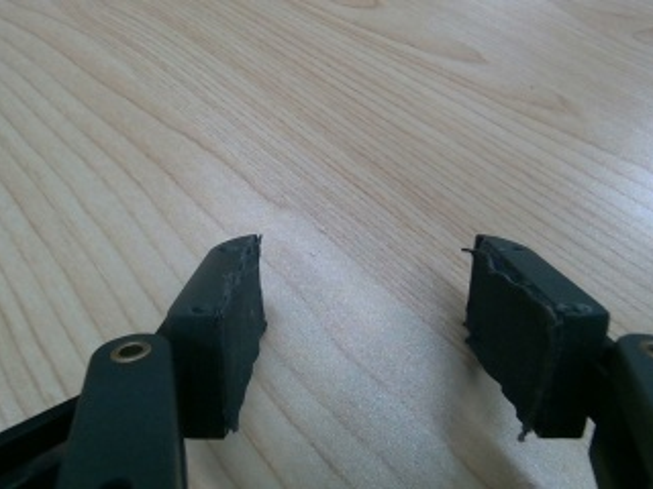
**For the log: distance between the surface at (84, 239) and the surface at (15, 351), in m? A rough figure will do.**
Just about 0.03 meters.

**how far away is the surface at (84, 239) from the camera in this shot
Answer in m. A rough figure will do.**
0.12 meters, roughly.

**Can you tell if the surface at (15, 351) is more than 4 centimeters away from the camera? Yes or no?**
yes

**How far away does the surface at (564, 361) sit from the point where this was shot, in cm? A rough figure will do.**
That's 7 centimeters.

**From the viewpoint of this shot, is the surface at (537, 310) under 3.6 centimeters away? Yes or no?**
no

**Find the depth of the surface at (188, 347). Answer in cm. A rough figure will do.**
The camera is 7 centimeters from the surface at (188, 347).

